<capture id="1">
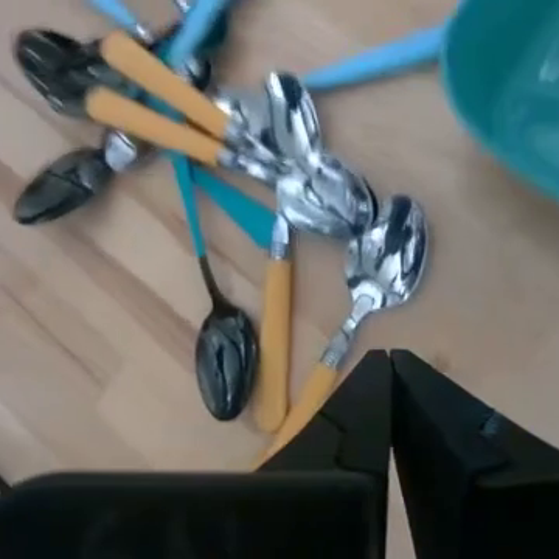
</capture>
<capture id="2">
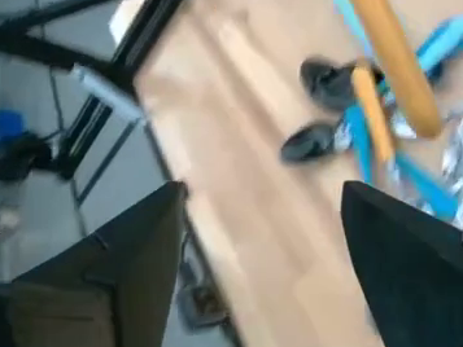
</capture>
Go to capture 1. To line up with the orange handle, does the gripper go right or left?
left
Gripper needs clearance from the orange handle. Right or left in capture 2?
left
